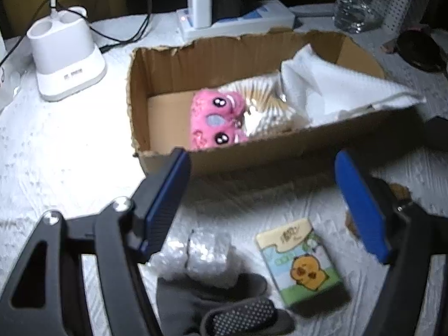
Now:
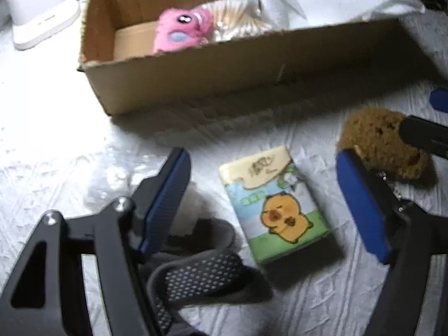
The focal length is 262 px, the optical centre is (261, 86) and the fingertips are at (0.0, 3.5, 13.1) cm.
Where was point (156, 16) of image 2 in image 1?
[187, 90]
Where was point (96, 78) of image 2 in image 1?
[150, 163]
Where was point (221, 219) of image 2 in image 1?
[255, 273]
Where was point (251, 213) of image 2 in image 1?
[283, 270]
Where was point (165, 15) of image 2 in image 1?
[200, 95]
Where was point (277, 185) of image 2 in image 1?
[302, 249]
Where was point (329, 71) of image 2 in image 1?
[340, 145]
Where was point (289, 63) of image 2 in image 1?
[310, 145]
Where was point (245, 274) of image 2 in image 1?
[275, 314]
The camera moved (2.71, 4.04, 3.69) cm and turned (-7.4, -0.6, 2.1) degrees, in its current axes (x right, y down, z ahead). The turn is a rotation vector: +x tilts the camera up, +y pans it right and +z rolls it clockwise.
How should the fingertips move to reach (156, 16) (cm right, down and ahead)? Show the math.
Same point in image 1: (187, 90)
Lens distortion: too large to triangulate
Depth ≈ 25.5 cm
Right of the camera ≈ -11.1 cm
Down from the camera ≈ -7.4 cm
Offset = (right, down, depth) - fingertips = (-11.1, -7.4, 25.5) - (0.0, 3.5, 13.1) = (-11.1, -10.9, 12.4) cm
Would closing now pinch that exact spot? no
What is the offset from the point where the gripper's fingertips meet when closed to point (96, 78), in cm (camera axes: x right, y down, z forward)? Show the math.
Same point in image 1: (150, 163)
Lens distortion: too large to triangulate
Depth ≈ 14.2 cm
Right of the camera ≈ -10.4 cm
Down from the camera ≈ -0.5 cm
Offset = (right, down, depth) - fingertips = (-10.4, -0.5, 14.2) - (0.0, 3.5, 13.1) = (-10.4, -4.0, 1.1) cm
Would closing now pinch that exact spot? no
